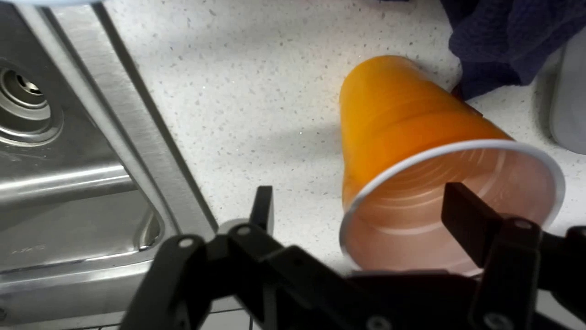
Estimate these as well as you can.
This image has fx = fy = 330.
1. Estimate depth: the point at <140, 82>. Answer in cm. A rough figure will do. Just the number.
22
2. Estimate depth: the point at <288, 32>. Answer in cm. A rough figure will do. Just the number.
20
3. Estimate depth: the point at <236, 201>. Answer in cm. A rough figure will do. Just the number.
30
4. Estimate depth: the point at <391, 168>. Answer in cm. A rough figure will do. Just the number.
12
